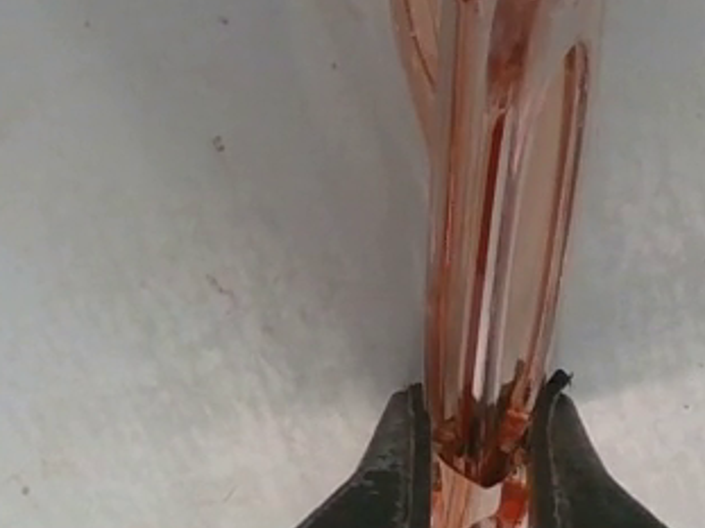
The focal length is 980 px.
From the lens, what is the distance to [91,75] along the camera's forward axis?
137 mm

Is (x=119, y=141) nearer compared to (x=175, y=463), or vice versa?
(x=119, y=141)

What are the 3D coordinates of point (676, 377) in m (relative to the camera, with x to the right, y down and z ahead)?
(0.051, 0.018, 0.147)

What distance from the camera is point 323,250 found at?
14.5 centimetres

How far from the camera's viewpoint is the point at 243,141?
139 mm

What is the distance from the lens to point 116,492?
0.17 metres

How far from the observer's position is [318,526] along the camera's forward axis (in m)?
0.09

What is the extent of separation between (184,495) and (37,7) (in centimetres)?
7.9

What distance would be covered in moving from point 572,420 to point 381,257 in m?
0.04

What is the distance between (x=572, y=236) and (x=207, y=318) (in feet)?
0.18

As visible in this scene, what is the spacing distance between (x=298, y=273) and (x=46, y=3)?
0.05m

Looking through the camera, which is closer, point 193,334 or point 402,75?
point 402,75

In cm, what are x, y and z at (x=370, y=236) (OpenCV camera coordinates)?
(0.3, -0.4, 14.3)

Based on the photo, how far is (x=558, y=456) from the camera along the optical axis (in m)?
0.11

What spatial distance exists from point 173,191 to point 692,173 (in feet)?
0.24

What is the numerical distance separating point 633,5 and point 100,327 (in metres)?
0.09

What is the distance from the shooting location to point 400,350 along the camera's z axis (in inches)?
5.91

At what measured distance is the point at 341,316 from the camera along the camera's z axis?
0.489 ft

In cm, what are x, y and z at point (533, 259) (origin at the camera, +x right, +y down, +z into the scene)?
(2.6, -0.1, 13.9)

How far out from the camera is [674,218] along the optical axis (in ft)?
0.45
